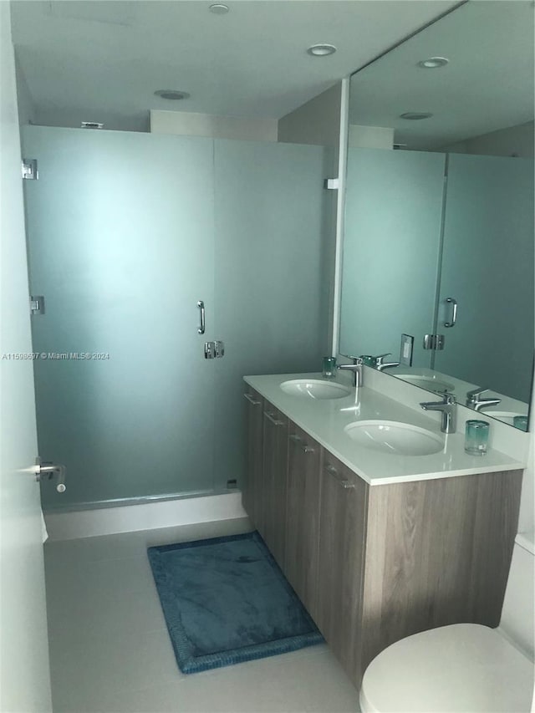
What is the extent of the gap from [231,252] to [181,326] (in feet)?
1.60

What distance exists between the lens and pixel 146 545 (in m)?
3.03

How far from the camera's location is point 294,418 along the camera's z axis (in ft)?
7.66

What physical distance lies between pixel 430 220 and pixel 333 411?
879 millimetres

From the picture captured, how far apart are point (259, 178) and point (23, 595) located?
8.12 feet

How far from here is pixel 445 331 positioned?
7.46ft

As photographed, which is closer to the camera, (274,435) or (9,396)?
(9,396)

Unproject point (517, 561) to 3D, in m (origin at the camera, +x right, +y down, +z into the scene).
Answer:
(0.68, 0.56, 1.58)

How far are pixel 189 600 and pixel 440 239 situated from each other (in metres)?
1.87

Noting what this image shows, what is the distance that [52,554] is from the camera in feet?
9.61

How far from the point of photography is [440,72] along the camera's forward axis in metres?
2.25

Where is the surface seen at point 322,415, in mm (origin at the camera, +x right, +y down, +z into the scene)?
(223, 241, 2359)

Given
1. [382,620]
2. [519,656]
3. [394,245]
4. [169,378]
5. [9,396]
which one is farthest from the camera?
[169,378]

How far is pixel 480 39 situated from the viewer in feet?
6.59

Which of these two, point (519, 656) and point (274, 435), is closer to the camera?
point (519, 656)

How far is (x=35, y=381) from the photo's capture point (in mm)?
3004

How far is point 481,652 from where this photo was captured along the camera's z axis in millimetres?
1512

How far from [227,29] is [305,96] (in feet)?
3.48

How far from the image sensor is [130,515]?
3172 mm

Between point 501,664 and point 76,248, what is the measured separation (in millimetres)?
2528

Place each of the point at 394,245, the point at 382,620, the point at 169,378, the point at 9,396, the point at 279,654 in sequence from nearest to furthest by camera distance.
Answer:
the point at 9,396, the point at 382,620, the point at 279,654, the point at 394,245, the point at 169,378

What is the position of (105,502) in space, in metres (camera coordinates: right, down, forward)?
(-0.89, 0.80, 3.19)

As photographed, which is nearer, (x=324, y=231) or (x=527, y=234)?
(x=527, y=234)
